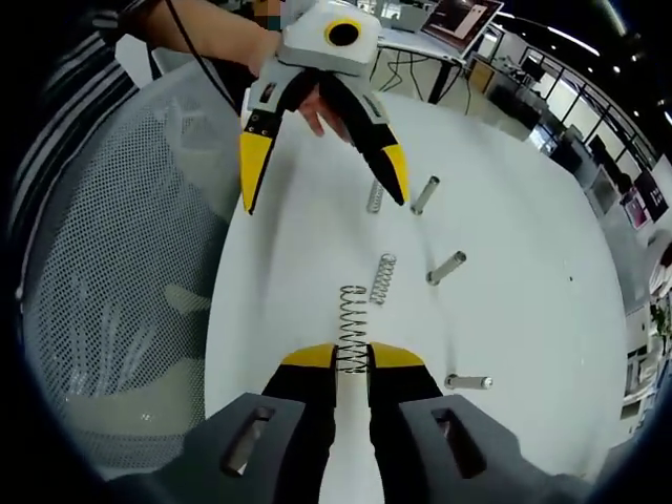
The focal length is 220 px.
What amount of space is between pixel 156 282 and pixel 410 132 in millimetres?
442

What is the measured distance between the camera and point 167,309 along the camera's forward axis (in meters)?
0.159

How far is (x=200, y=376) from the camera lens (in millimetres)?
167

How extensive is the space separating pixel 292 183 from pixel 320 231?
0.079 m

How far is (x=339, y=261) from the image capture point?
0.727ft

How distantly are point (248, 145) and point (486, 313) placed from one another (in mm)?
282

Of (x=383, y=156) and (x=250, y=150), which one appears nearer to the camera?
(x=250, y=150)

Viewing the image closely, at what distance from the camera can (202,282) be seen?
205 mm

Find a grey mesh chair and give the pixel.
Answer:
[116, 263]

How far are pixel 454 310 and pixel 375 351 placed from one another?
15.3cm

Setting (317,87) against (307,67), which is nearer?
(307,67)

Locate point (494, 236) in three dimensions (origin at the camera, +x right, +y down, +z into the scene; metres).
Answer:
(0.217, -0.016, 0.272)

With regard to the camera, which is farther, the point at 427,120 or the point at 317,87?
the point at 427,120

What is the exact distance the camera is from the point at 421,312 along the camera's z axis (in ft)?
0.678

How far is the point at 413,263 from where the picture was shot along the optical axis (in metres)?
0.232

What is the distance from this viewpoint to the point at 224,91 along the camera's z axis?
19.9 cm

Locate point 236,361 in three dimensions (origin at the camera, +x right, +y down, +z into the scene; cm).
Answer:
(-9.6, 10.1, 16.1)

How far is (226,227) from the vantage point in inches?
9.70
